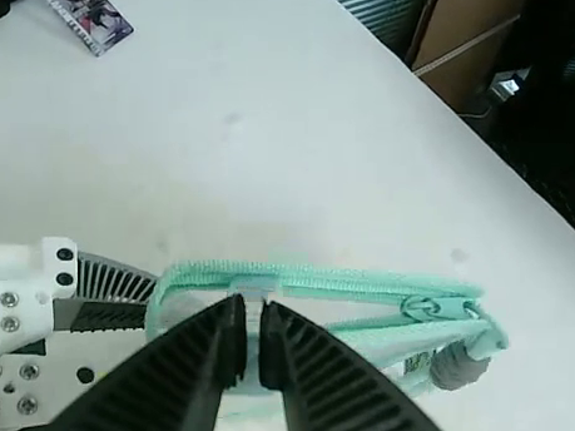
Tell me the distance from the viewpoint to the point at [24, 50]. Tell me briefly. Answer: Roughly 47.3 cm from the viewpoint.
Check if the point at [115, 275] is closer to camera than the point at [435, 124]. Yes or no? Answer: yes
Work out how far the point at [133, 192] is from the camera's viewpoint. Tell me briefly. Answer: Close to 42.6 cm.
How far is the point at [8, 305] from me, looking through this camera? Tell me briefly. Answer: Roughly 18.0 cm.
